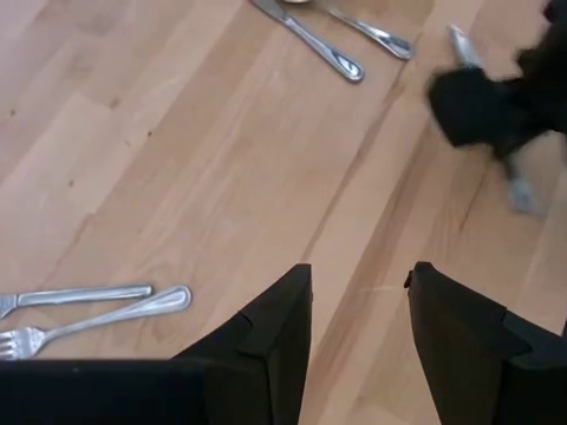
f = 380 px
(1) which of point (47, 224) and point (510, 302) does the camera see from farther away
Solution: In terms of distance to the camera, between point (47, 224) and point (510, 302) the larger belongs to point (47, 224).
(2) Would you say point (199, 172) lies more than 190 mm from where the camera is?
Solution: Yes.
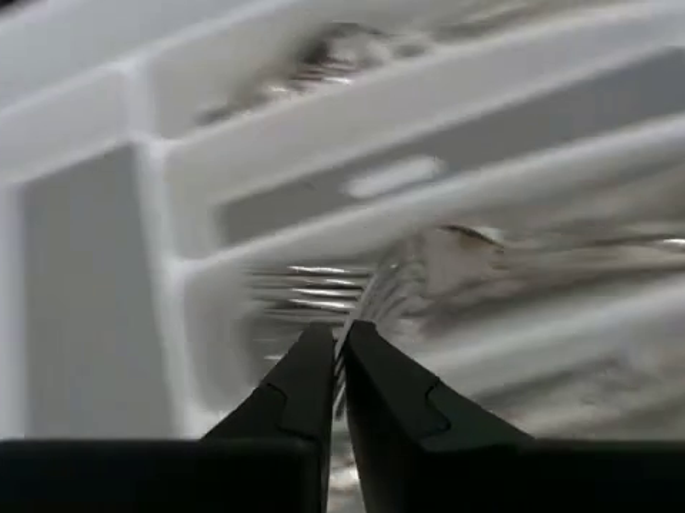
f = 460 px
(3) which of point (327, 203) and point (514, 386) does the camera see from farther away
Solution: In terms of distance to the camera, between point (327, 203) and point (514, 386) the larger belongs to point (327, 203).
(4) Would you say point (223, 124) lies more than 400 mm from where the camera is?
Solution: No.
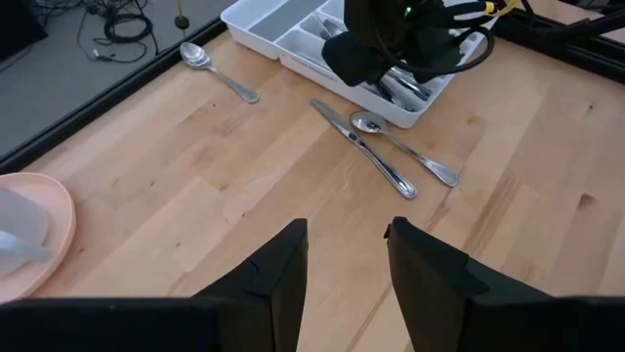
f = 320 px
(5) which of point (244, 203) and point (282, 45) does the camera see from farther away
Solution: In terms of distance to the camera, between point (244, 203) and point (282, 45) the larger belongs to point (282, 45).
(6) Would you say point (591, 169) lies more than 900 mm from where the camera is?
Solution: No.
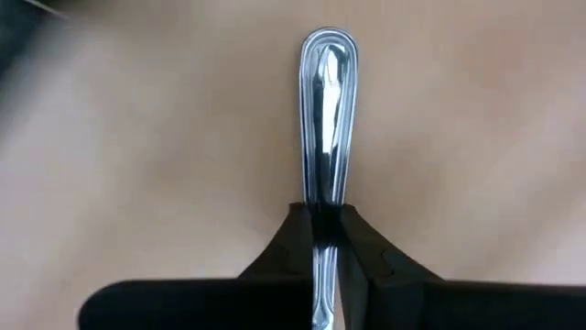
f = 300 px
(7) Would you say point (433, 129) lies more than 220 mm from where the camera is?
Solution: No.
